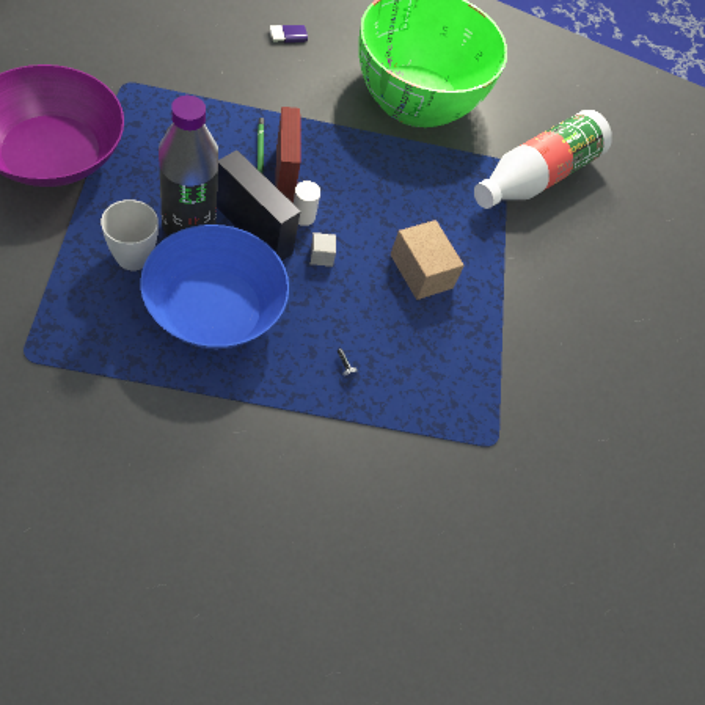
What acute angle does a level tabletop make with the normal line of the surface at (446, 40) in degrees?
~24°
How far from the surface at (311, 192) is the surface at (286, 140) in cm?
~6 cm
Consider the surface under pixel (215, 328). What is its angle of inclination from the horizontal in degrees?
~0°
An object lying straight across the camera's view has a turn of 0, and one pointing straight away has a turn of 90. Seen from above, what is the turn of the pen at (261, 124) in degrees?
~88°
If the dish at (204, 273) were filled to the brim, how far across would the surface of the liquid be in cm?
~14 cm
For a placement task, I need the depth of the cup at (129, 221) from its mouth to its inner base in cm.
~5 cm
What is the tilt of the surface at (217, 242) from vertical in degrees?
~28°
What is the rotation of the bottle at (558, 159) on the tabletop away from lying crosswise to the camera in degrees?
~39°
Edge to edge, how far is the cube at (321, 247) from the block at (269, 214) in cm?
~2 cm
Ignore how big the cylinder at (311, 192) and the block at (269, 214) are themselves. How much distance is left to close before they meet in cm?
~3 cm
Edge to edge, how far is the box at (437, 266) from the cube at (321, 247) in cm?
~6 cm
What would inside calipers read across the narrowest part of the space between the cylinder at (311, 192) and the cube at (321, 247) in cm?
~3 cm
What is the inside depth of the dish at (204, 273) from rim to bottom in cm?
~4 cm
